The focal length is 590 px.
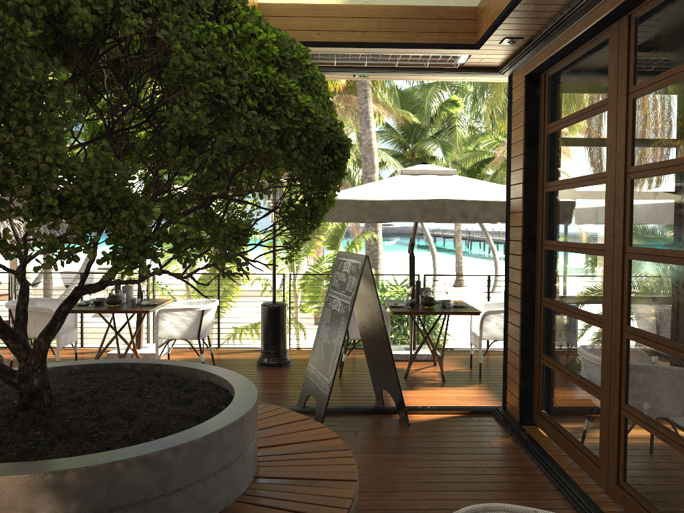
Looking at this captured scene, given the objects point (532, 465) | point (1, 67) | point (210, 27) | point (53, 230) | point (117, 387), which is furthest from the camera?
point (53, 230)

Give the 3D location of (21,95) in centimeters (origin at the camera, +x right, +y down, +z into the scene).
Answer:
(-72, -34, 134)

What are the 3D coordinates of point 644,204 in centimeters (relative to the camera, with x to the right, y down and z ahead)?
(164, -22, 321)

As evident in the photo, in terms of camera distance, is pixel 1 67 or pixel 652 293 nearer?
pixel 1 67

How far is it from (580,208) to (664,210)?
1016 millimetres

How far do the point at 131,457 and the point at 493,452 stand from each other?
301 cm

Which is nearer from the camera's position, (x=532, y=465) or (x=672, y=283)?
(x=672, y=283)

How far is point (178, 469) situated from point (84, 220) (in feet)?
3.47

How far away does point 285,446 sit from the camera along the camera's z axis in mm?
2968

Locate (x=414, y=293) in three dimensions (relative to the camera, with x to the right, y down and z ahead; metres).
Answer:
(0.91, 0.60, 7.40)

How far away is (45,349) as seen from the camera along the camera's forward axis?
2.49 meters

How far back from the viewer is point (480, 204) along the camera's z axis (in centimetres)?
539

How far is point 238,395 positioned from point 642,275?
223 cm

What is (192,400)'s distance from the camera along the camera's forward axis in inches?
107

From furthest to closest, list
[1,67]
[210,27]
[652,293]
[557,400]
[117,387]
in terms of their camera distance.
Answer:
[557,400]
[652,293]
[117,387]
[210,27]
[1,67]

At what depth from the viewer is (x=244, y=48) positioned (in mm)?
1869

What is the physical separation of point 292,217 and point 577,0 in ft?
7.91

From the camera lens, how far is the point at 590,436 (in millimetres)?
3838

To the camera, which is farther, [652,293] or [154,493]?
[652,293]

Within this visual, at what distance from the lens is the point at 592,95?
386 cm

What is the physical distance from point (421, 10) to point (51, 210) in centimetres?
369

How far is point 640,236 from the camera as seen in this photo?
10.7 feet

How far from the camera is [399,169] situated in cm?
2947
